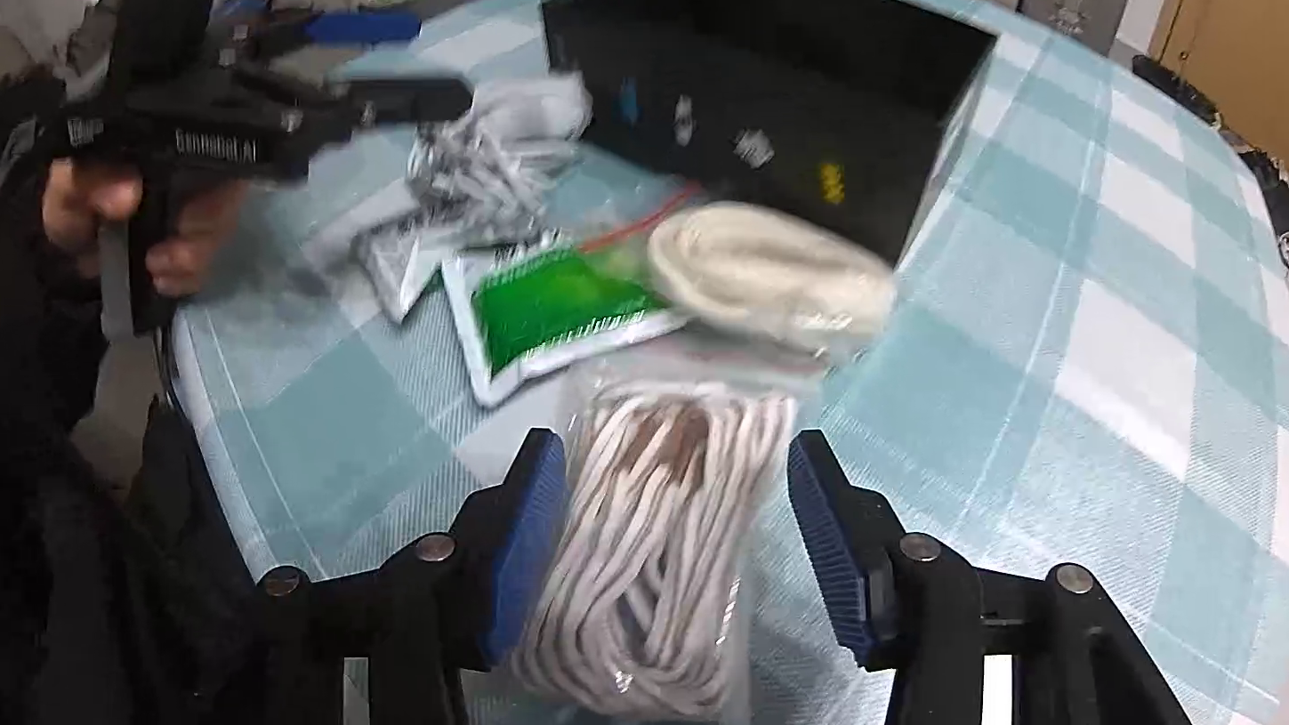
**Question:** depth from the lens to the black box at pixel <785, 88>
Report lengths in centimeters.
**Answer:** approximately 16.8 centimeters

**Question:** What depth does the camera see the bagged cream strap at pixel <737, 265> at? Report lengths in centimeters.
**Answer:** approximately 17.6 centimeters

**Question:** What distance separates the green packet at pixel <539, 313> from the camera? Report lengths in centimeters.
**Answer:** approximately 17.9 centimeters

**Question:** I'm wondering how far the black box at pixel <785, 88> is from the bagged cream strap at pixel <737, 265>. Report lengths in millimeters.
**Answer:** approximately 62 millimeters

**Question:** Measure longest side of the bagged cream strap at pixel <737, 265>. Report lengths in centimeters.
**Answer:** approximately 8.3 centimeters

